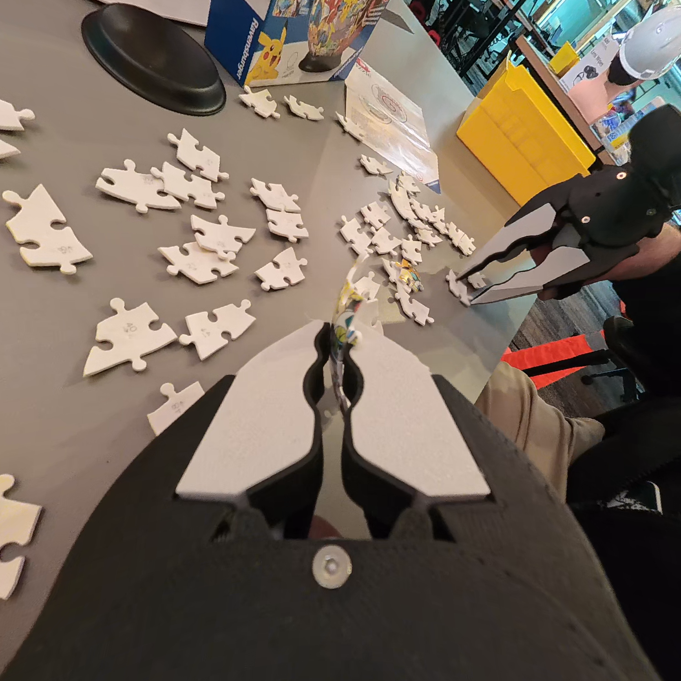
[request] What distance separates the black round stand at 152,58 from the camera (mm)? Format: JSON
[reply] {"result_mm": 214}
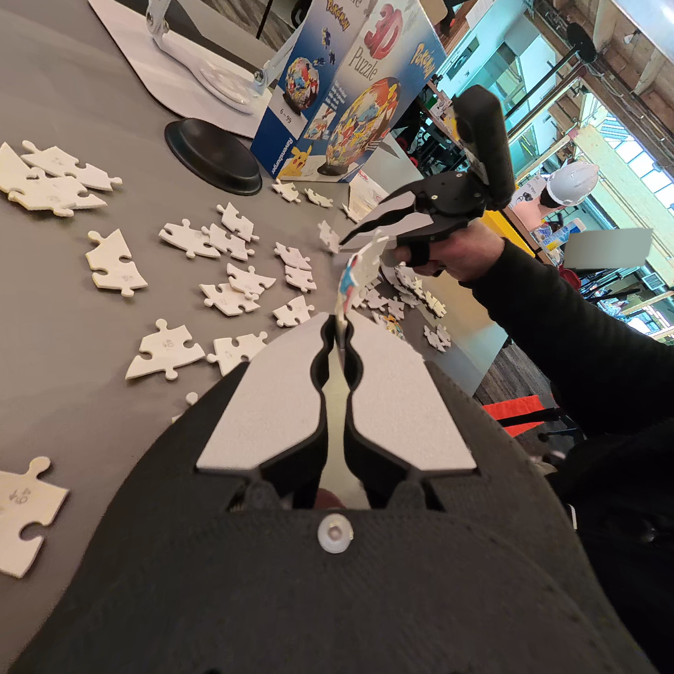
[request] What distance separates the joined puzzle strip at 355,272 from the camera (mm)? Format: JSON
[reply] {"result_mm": 127}
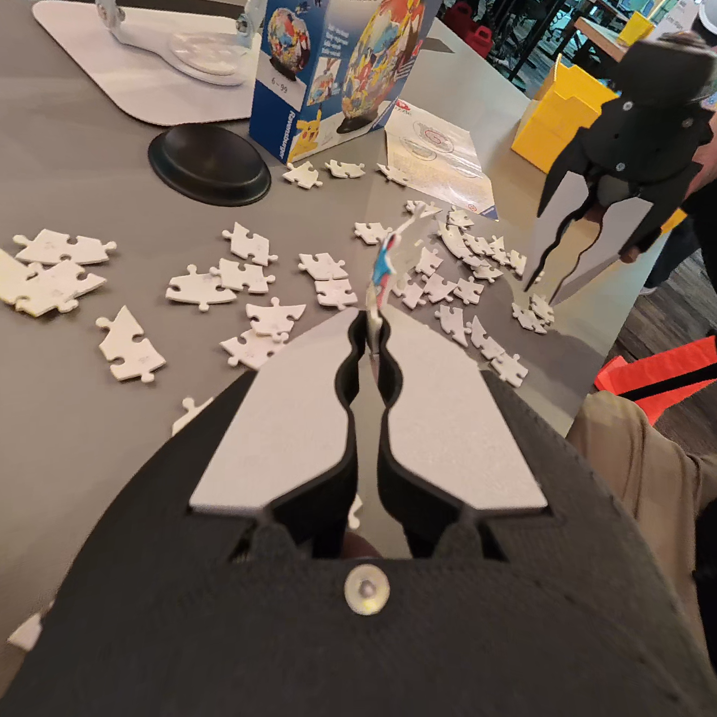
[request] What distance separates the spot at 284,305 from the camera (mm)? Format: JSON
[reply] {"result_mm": 253}
